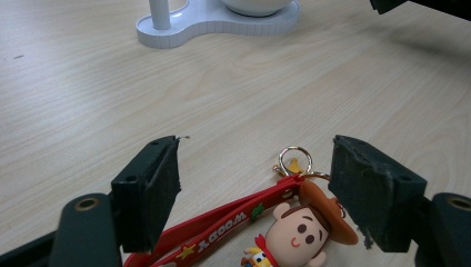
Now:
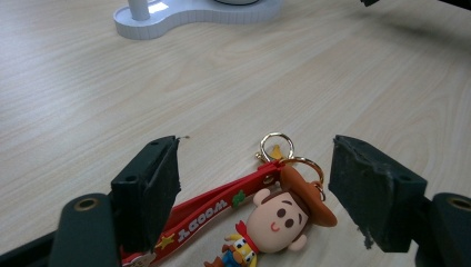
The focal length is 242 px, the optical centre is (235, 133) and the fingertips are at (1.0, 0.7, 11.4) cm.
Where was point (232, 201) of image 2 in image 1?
[251, 214]
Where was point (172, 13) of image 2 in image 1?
[192, 24]
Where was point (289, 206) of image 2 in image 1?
[309, 222]
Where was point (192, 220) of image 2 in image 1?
[213, 232]
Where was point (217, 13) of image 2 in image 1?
[235, 25]
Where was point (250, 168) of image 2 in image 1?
[269, 181]
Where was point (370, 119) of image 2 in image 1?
[388, 135]
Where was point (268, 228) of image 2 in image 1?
[288, 243]
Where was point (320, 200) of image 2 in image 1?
[341, 217]
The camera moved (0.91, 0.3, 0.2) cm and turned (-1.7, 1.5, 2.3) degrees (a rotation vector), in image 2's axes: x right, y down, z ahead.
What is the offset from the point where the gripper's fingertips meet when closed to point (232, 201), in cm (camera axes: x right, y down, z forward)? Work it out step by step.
Match in image 1: (251, 214)
Lens distortion: small
Corrected for the turn = (251, 214) rotated by (1.7, -1.5, -2.3) degrees = (248, 205)
Parallax in x = 248 - 232 = 16 px
Pixels from centre = 248 - 235 = 13 px
Depth = (focal length * move right - pixels from centre * move ahead) / parallax = (242 * 0.91 - 13 * 0.2) / 16 = (220.22 - 2.6) / 16 = 217.62 / 16 = 13.6 cm
Right of the camera = (x - centre x) * depth / focal length = (232 - 235) * 13.6 / 242 = -0.2 cm
Down from the camera = (y - centre y) * depth / focal length = (201 - 133) * 13.6 / 242 = 3.8 cm
From the fingertips = (right, down, depth) - fingertips = (-0.2, 3.8, 13.6) - (1.0, 0.7, 11.4) = (-1.2, 3.1, 2.2) cm
Is that point where the fingertips would close? no
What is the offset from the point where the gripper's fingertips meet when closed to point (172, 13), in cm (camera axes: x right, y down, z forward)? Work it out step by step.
Match in image 1: (192, 24)
Lens distortion: small
Corrected for the turn = (192, 24) rotated by (1.7, -1.5, -2.3) degrees = (180, 17)
Parallax in x = 180 - 172 = 8 px, too small to triangulate
Depth ≈ 27.9 cm
Right of the camera = (x - centre x) * depth / focal length = (172 - 235) * 27.9 / 242 = -7.3 cm
Down from the camera = (y - centre y) * depth / focal length = (13 - 133) * 27.9 / 242 = -13.8 cm
From the fingertips = (right, down, depth) - fingertips = (-7.3, -13.8, 27.9) - (1.0, 0.7, 11.4) = (-8.3, -14.5, 16.5) cm
Is that point where the fingertips would close? no
